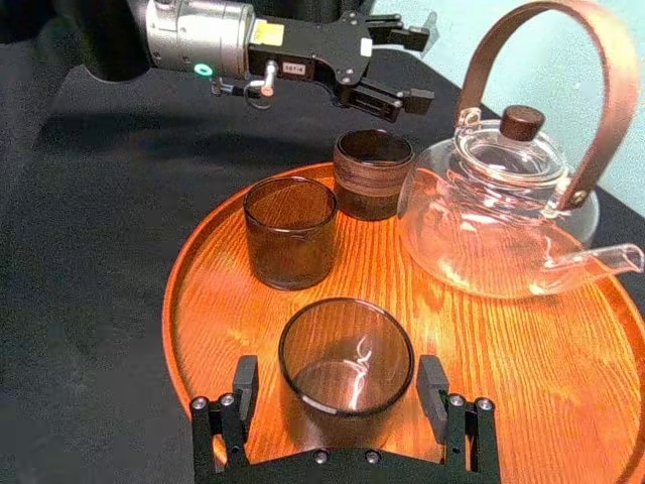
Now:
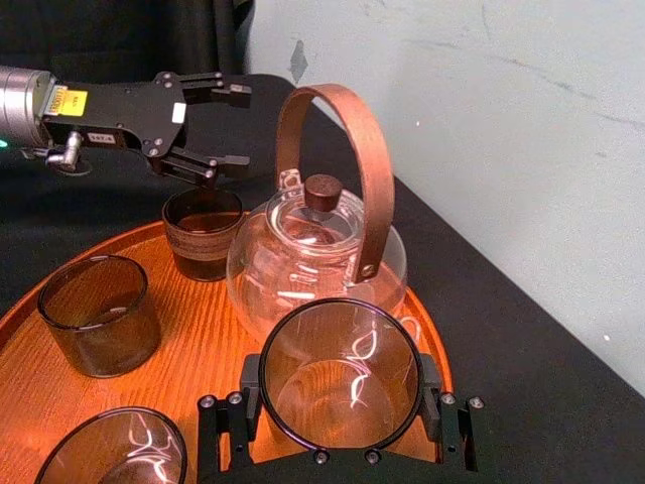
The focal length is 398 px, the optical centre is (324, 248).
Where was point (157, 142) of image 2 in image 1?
[349, 72]
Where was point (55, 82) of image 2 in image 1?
[256, 16]
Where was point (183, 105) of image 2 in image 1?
[370, 40]
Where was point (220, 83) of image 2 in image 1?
[399, 24]
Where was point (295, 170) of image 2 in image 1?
[477, 109]
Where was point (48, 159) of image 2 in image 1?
[249, 85]
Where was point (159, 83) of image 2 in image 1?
[345, 20]
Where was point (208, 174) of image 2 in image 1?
[396, 104]
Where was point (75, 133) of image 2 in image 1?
[272, 62]
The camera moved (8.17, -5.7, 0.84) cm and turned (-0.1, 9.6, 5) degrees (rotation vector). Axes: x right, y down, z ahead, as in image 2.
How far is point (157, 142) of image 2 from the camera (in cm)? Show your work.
In image 1: (349, 72)
Lens distortion: small
With the camera's turn undone = (349, 72) rotated by (0.1, -9.6, -5) degrees = (267, 71)
Disparity in x = 267 - 157 = 110 px
Pixels from centre = 267 - 324 = -57 px
Depth = (focal length * move right - pixels from centre * move ahead) / disparity = (398 * 8.17 - (-57) * 0.84) / 110 = (3251.66 - (-47.88)) / 110 = 3299.54 / 110 = 30.0 cm
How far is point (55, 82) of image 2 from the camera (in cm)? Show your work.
In image 1: (256, 16)
Lens distortion: small
With the camera's turn undone = (256, 16) rotated by (0.1, -9.6, -5) degrees = (163, 14)
Disparity in x = 163 - 55 = 108 px
Pixels from centre = 163 - 324 = -161 px
Depth = (focal length * move right - pixels from centre * move ahead) / disparity = (398 * 8.17 - (-161) * 0.84) / 108 = (3251.66 - (-135.24)) / 108 = 3386.9 / 108 = 31.4 cm
